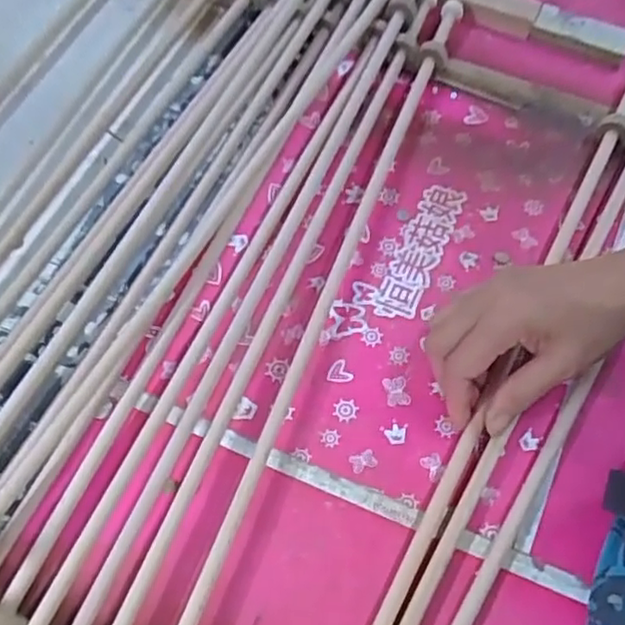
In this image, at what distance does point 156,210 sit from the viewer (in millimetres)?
525

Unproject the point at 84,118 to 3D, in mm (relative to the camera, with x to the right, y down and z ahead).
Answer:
(-192, -157, 584)

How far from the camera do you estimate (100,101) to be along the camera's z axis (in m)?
0.593

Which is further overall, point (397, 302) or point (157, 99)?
point (157, 99)

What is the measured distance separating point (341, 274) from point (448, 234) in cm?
9.2

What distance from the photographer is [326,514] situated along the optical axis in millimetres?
408

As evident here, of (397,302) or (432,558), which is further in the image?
(397,302)

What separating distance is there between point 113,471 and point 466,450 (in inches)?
9.14

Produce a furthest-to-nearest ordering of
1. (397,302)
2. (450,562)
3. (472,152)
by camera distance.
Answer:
(472,152) → (397,302) → (450,562)

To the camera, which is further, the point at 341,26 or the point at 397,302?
the point at 341,26

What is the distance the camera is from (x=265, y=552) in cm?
39.1

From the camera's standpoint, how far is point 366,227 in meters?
0.518

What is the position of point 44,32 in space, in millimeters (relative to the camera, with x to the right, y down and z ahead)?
(-236, -240, 624)

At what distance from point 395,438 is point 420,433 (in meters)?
0.018

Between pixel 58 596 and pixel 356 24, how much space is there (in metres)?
0.493

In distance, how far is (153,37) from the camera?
0.635m

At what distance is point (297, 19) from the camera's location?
1.964 feet

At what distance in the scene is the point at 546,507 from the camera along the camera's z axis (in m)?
0.412

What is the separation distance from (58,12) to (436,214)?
39.2 centimetres

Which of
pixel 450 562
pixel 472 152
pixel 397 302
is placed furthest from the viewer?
pixel 472 152

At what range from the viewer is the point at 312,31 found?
60.3 cm

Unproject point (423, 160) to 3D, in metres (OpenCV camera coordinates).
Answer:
(0.089, -0.117, 0.559)

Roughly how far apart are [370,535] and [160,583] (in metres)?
0.133
